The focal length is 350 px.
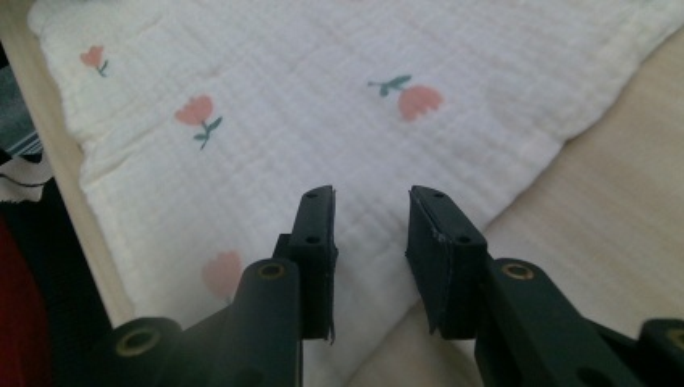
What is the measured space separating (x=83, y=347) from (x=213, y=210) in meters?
0.14

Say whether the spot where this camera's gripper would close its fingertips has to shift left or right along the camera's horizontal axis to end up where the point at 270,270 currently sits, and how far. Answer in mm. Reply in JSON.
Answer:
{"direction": "left", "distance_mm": 23}

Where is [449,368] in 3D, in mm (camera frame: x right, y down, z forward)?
(33, 54, 106)

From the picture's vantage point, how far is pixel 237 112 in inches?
6.36

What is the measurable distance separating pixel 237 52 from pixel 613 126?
16.5cm

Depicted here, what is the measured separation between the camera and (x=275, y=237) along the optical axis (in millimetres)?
114

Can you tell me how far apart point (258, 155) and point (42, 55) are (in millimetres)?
160

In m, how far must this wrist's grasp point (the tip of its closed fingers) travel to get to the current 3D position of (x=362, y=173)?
0.03

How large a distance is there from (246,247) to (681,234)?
0.436 ft

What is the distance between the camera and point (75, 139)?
0.17 metres

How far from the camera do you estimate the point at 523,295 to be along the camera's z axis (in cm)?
6.2

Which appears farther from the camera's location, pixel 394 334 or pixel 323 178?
pixel 323 178

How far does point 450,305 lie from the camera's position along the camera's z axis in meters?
0.07

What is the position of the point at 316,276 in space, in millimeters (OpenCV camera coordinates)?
(-5, 18, 74)

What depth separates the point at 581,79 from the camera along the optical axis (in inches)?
5.16

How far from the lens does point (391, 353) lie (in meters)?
0.11

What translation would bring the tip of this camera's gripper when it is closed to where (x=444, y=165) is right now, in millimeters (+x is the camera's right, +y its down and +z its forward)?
(30, -17, 19)

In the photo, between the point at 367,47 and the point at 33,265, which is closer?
the point at 367,47

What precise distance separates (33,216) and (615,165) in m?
0.33

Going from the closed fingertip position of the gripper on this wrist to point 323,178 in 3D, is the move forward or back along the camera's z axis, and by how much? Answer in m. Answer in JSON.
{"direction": "forward", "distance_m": 0.025}

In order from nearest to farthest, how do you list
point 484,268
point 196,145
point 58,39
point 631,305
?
point 484,268, point 631,305, point 196,145, point 58,39

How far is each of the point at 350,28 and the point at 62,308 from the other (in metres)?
0.23

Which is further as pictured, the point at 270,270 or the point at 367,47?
the point at 367,47

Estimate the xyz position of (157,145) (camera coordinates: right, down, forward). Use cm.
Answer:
(-8.4, -2.1, 15.9)

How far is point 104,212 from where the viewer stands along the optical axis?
148 millimetres

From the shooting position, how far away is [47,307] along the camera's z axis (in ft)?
0.68

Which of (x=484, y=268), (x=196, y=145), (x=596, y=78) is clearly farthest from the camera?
(x=196, y=145)
